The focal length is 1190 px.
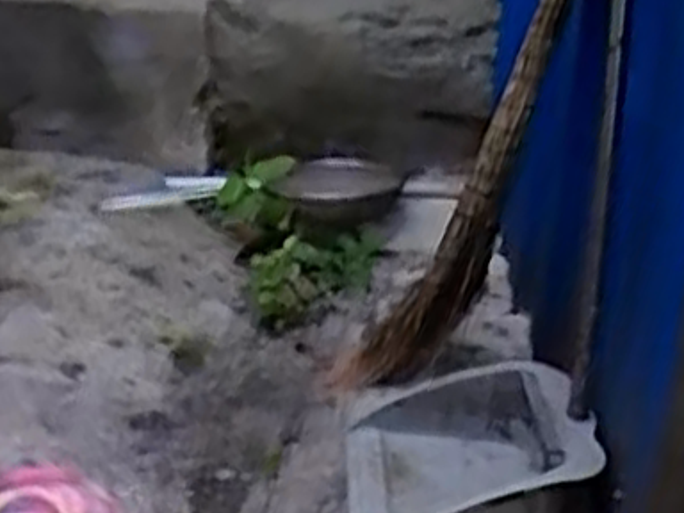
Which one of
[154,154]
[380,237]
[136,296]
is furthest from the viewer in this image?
[154,154]

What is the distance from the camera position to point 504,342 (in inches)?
62.73

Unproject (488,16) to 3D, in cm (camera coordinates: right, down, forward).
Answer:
(25.6, -41.6, 205.9)

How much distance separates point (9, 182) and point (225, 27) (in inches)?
17.74

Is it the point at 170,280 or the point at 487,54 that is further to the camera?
the point at 487,54

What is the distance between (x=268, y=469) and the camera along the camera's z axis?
1.378 m

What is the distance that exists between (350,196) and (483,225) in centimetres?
65.1

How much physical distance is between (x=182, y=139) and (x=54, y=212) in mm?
316

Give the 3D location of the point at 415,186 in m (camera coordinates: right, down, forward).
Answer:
(0.128, -0.122, 2.059)

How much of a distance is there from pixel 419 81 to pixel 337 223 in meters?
0.297

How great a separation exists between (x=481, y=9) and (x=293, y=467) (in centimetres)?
100.9

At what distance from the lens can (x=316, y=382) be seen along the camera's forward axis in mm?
1566

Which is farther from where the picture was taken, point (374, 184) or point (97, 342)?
point (374, 184)

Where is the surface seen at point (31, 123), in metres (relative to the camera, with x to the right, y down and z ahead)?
(-0.520, -0.223, 2.034)

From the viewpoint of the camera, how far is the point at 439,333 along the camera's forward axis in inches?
56.88

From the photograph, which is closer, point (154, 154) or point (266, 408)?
point (266, 408)

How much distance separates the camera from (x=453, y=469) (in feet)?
4.398

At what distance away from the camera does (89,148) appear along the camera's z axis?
2017 mm

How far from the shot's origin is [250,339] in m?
1.719

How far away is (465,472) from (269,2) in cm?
109.6

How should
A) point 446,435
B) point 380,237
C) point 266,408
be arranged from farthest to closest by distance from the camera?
1. point 380,237
2. point 266,408
3. point 446,435

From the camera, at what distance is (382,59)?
2.067m

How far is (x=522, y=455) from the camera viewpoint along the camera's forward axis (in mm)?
1300
